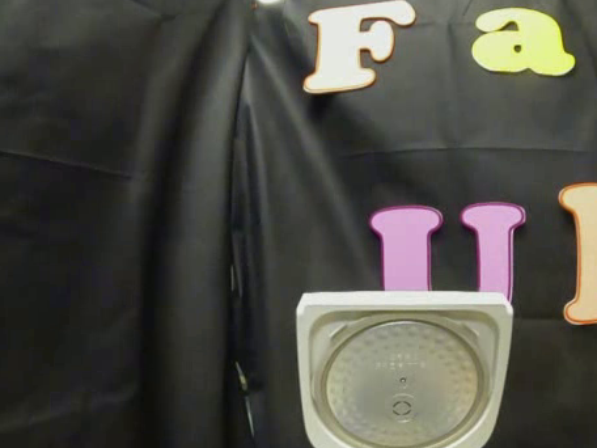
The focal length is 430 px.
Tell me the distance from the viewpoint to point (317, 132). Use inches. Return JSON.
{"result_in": 37.1}
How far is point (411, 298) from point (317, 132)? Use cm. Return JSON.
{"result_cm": 62.9}
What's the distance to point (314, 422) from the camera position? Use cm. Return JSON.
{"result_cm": 43.2}
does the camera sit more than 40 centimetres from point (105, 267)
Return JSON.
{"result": true}
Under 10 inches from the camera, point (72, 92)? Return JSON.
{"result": false}
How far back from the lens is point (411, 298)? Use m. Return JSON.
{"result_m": 0.409}
